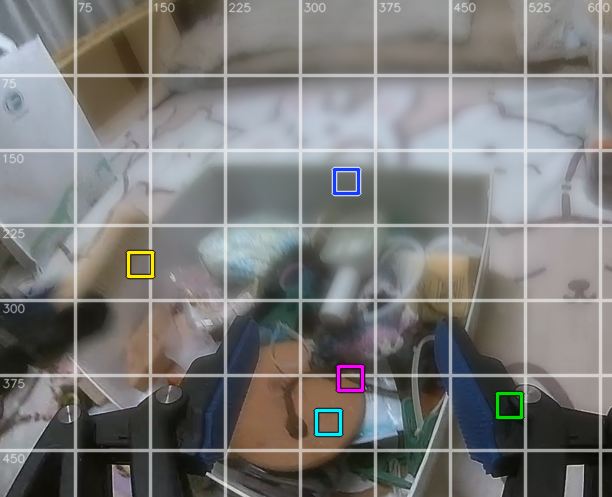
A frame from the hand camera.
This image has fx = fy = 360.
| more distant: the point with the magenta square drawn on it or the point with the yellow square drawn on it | point with the yellow square drawn on it |
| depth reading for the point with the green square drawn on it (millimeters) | 72 |
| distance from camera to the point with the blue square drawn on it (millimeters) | 321 |
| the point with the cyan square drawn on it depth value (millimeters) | 201 |
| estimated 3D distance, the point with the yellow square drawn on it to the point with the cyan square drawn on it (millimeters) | 246 |
